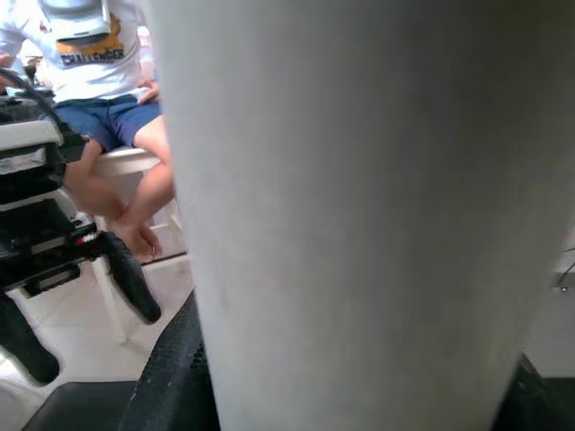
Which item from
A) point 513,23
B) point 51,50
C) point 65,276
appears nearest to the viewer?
point 513,23

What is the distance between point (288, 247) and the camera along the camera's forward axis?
4.9cm

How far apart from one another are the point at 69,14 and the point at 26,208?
93.2 cm

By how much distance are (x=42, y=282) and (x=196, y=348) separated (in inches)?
9.09

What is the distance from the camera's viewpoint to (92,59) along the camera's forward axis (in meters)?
0.95

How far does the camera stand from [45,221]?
0.24m

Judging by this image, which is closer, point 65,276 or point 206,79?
point 206,79

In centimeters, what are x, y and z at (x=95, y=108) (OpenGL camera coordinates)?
(-51.6, 28.3, -94.9)

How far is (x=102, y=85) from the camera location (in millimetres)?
969

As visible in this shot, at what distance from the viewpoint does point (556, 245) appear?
0.05 m

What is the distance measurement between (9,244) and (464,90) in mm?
272

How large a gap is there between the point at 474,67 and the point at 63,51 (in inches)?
45.39

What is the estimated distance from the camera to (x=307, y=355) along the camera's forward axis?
0.177 ft

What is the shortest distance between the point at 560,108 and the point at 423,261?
0.079 feet

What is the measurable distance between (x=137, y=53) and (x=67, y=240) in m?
0.91

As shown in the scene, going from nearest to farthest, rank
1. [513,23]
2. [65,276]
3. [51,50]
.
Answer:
[513,23]
[65,276]
[51,50]

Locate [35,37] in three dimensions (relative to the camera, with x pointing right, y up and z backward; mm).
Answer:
(-646, 451, -906)

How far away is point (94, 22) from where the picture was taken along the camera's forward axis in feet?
3.06

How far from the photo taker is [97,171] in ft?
3.00

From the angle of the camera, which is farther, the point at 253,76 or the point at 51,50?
the point at 51,50

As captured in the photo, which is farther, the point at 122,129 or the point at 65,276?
the point at 122,129

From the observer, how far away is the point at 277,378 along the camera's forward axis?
5.7 cm

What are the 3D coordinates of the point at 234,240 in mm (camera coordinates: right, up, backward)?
(-8, -4, -52)
